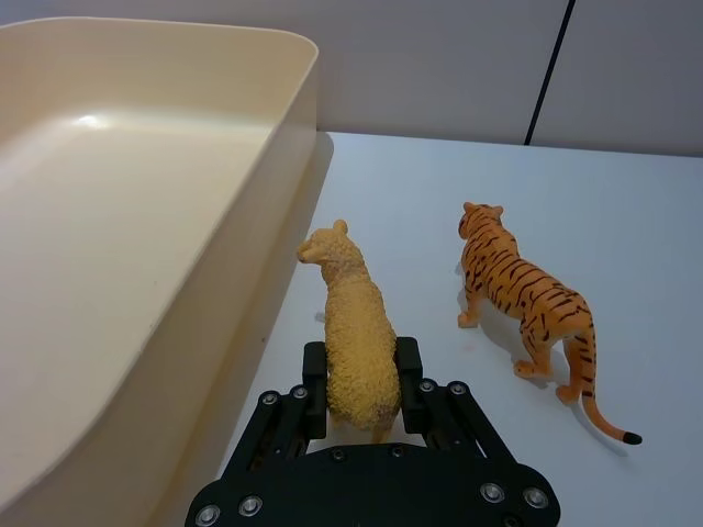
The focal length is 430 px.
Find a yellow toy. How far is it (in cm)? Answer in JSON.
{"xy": [359, 335], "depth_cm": 16.4}
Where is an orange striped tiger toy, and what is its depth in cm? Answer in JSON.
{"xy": [553, 313], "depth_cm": 17.1}
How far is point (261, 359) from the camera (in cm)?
22.1
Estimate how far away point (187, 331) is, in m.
0.158
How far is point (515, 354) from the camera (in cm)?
22.4
